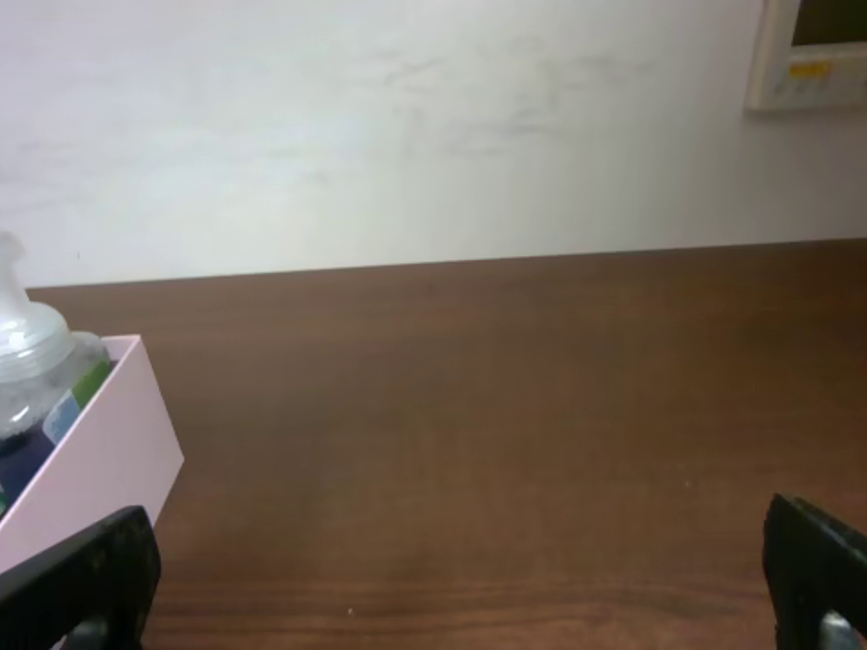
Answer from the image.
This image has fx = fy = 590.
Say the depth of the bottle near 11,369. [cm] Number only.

25.9

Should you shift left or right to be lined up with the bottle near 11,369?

left

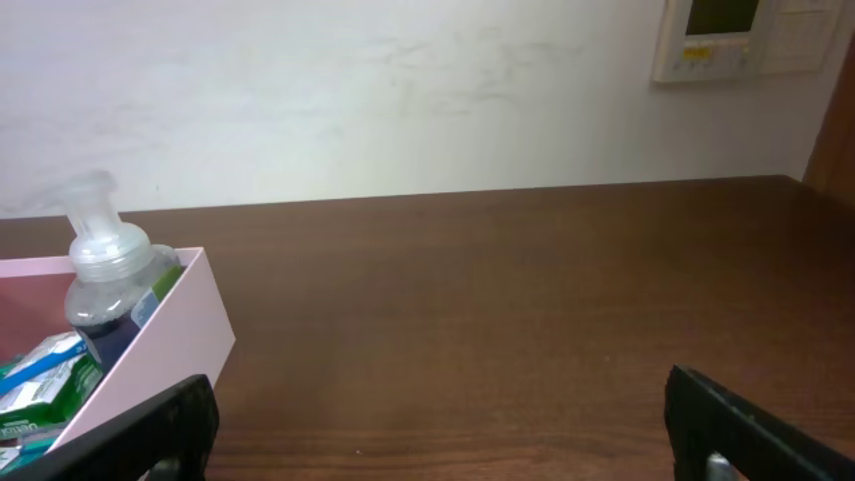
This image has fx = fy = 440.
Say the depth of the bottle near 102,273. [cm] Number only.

25.8

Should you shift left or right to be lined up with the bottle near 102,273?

left

